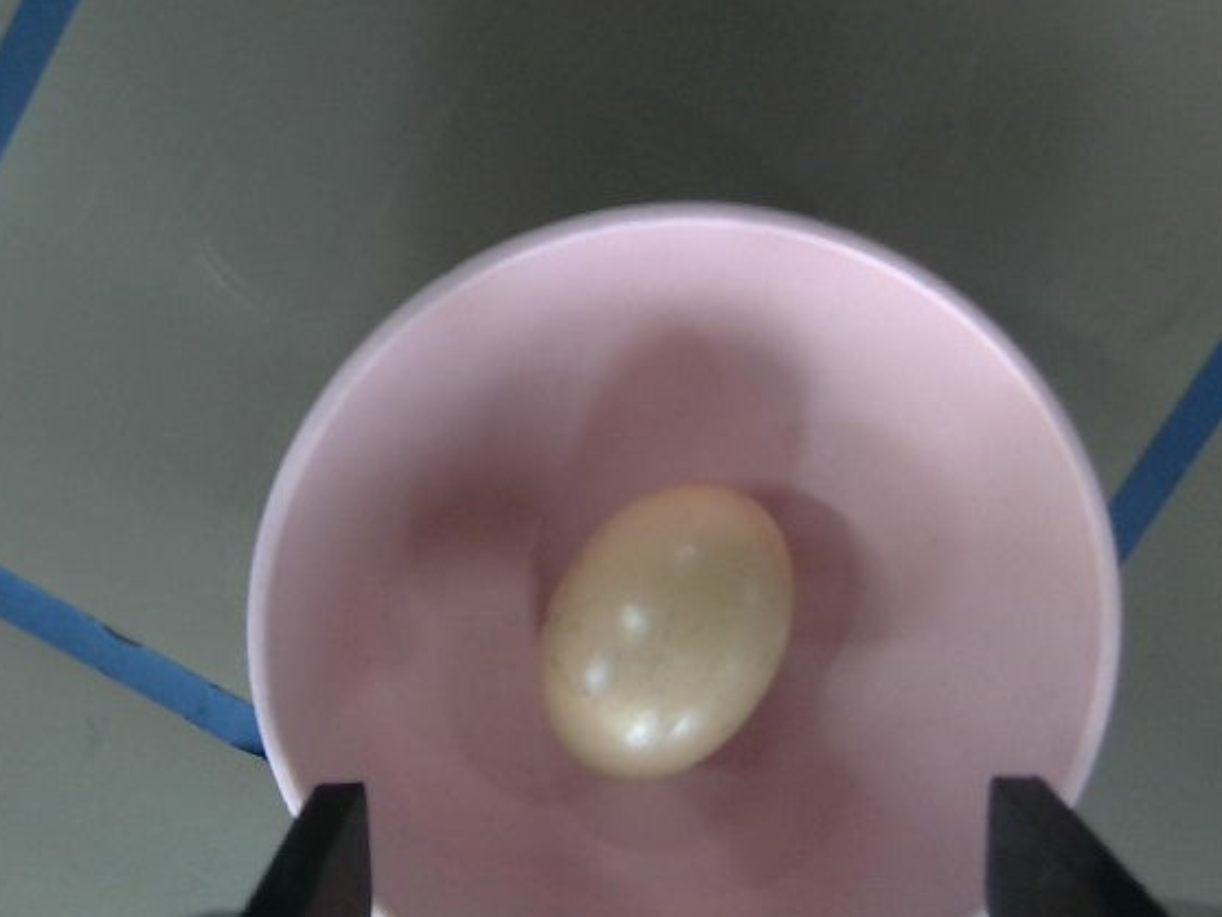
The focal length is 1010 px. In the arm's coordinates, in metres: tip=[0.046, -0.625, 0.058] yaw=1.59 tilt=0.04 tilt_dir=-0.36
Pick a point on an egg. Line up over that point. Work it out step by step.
Egg: at (665, 628)
Where the gripper would land: (663, 745)
Offset right in the image ≈ 0.000 m
Offset up in the image ≈ 0.022 m
Image right, in the arm's axes = (cos(yaw), sin(yaw)) = (cos(1.59), sin(1.59)) = (-0.019, 1.000)
Image up, in the arm's axes = (-sin(yaw), cos(yaw)) = (-1.000, -0.019)
Move = offset right × image right + offset up × image up = 0.000 × (-0.019, 1.000) + 0.022 × (-1.000, -0.019) = (-0.022, 0.000) m
Goal = tip + move = (0.046, -0.625) + (-0.022, 0.000) = (0.024, -0.625) m
Length of the move = √((-0.022)² + 0.000²) = 0.022 m
Already lined up (within 0.02 m)? 0.022 ≥ 0.02, so no
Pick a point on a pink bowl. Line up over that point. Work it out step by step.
Pink bowl: at (621, 354)
Where the gripper would land: (663, 745)
Offset right in the image ≈ -0.007 m
Offset up in the image ≈ 0.069 m
Image right, in the arm's axes = (cos(yaw), sin(yaw)) = (cos(1.59), sin(1.59)) = (-0.019, 1.000)
Image up, in the arm's axes = (-sin(yaw), cos(yaw)) = (-1.000, -0.019)
Move = offset right × image right + offset up × image up = -0.007 × (-0.019, 1.000) + 0.069 × (-1.000, -0.019) = (-0.069, -0.008) m
Goal = tip + move = (0.046, -0.625) + (-0.069, -0.008) = (-0.023, -0.633) m
Length of the move = √((-0.069)² + (-0.008)²) = 0.069 m
Already lined up (within 0.02 m)? 0.069 ≥ 0.02, so no
